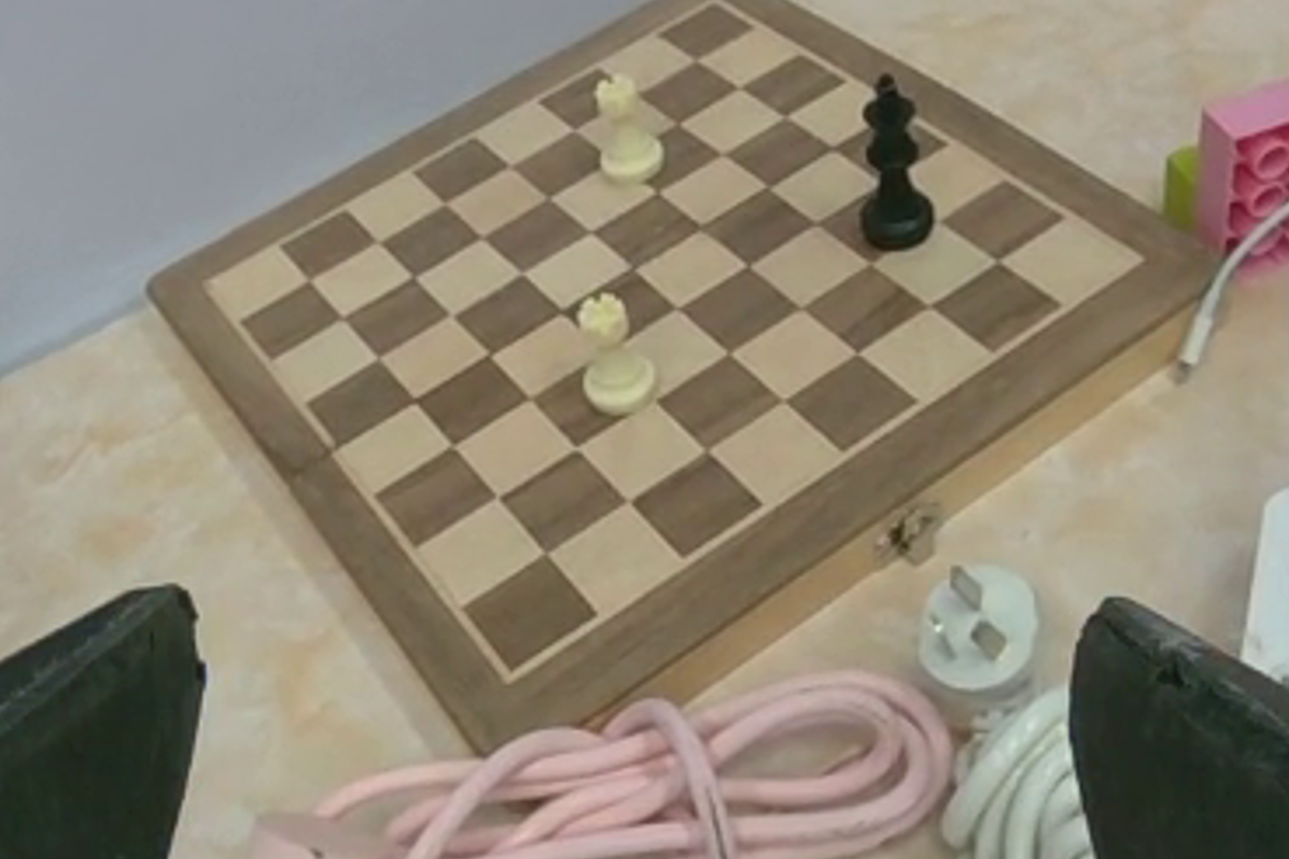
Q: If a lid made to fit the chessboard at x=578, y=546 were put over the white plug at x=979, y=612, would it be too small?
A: no
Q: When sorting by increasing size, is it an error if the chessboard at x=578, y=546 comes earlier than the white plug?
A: yes
